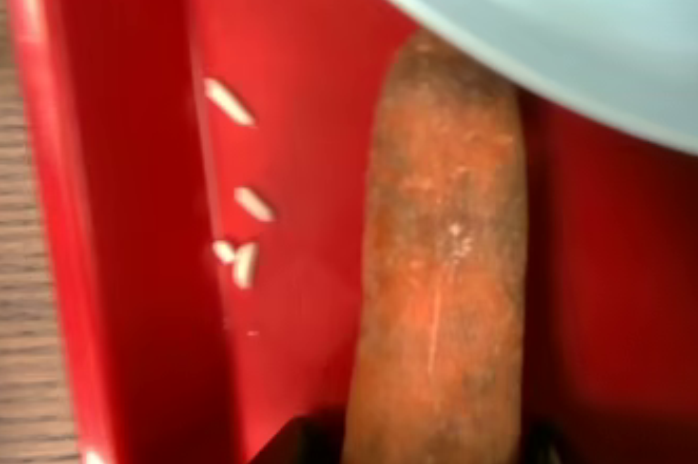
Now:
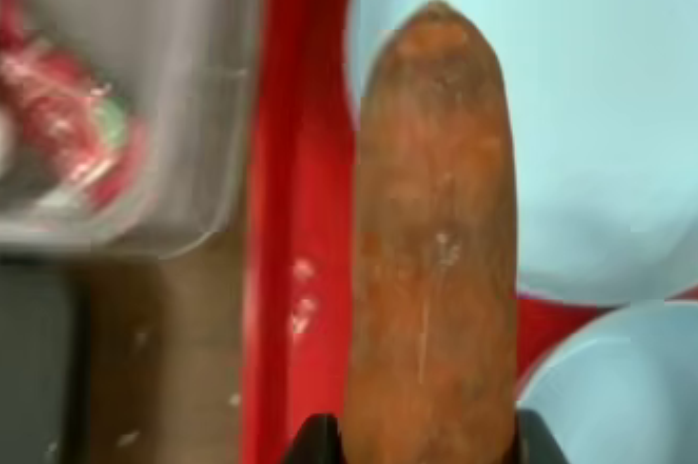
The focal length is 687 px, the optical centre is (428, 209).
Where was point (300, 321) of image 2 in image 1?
[237, 251]
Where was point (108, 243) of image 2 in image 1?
out of view
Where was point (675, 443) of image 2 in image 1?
out of view
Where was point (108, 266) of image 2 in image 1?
out of view
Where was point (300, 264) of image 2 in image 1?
[215, 94]
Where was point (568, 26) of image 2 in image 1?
out of view
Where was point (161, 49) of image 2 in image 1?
out of view
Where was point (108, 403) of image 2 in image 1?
out of view
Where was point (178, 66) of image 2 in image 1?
out of view
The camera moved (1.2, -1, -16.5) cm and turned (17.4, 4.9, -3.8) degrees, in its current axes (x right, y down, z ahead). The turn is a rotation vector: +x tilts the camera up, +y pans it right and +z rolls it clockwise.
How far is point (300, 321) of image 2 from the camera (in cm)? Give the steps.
Same point in image 1: (237, 251)
Lens distortion: small
With the camera's turn undone = (237, 251) rotated by (-17.4, -4.9, 3.8) degrees = (146, 459)
Shift in x = 146 - 300 = -154 px
Pixels from centre = 146 - 428 = -282 px
Depth = (focal length × move right - pixels from centre × move ahead) / shift = (687 × 1.2 - (-282) × (-16.5)) / (-154) = (824.4 - 4653) / (-154) = -3828.6 / (-154) = 24.9 cm
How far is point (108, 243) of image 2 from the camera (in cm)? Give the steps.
Same point in image 1: out of view, so can't triangulate
Estimated depth ≈ 23.9 cm
